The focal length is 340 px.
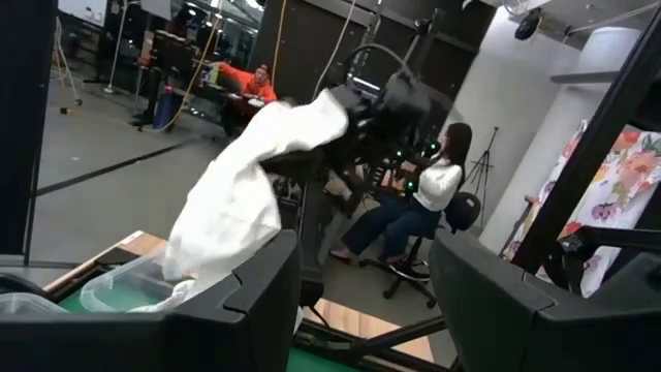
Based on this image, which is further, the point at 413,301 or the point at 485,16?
the point at 485,16

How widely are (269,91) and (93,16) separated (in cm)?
246.2

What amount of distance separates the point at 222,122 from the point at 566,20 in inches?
165.48

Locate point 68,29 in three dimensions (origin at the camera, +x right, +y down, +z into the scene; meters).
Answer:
(-3.380, -2.035, 4.214)

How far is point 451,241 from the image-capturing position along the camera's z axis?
0.091m

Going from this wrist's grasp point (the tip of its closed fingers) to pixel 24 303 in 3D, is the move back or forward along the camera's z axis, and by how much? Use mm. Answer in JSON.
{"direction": "forward", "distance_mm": 256}

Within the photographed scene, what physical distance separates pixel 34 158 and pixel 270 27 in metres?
3.454

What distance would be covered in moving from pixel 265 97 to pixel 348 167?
12.342 ft

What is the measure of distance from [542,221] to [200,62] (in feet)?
12.272

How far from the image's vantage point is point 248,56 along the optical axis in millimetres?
4362

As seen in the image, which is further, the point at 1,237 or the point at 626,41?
the point at 626,41

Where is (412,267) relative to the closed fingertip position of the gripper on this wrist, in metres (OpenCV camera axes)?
(0.668, 0.652, 2.771)

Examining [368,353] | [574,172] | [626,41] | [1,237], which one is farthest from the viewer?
[626,41]

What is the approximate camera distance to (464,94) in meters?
4.626

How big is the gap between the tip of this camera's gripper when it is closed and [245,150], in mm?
300

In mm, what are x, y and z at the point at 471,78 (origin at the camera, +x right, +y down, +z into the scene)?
(1881, -1521, 4549)

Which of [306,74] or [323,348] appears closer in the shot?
[323,348]

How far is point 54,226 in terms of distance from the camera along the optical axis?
74.33 inches

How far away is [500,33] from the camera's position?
4.321m

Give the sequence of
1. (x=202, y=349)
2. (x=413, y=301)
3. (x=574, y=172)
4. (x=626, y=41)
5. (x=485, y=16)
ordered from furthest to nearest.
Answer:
(x=485, y=16) → (x=626, y=41) → (x=413, y=301) → (x=574, y=172) → (x=202, y=349)

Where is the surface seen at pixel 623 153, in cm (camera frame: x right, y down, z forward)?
(188.0, -23.3, 214.8)

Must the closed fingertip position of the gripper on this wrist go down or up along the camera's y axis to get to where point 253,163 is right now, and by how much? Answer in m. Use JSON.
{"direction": "up", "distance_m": 0.047}

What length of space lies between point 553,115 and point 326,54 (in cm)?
288.9

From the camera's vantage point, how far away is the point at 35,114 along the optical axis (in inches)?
52.69

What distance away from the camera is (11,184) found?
1.410m

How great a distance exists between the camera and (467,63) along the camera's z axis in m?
4.562

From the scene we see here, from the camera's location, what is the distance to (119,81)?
4.470 m
